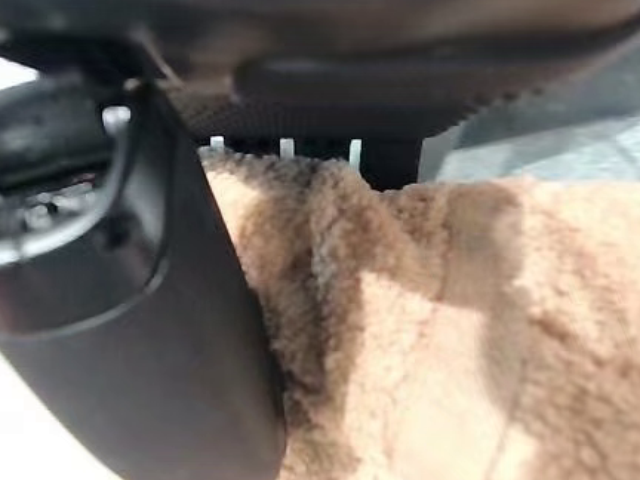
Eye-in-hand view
Operator: What's the distance between the surface at (x=227, y=340) and the surface at (x=538, y=187)? Roughly is fine.
Robot: 8 cm
Operator: Please determine whether the surface at (x=227, y=340) is closer to the camera than the surface at (x=520, y=194).
Robot: yes
Operator: Which sits in front relative to the camera, the surface at (x=508, y=97) or the surface at (x=393, y=302)?
Robot: the surface at (x=508, y=97)
Operator: How far back from the lens is the surface at (x=193, y=397)? Roughly is fine.
Robot: 8 cm
Operator: Estimate depth: the surface at (x=291, y=345). Roughly is fine.
Robot: 11 cm
Operator: Can you tell how far the surface at (x=538, y=187) is from the camera? Roughly is fine.
Robot: 11 cm
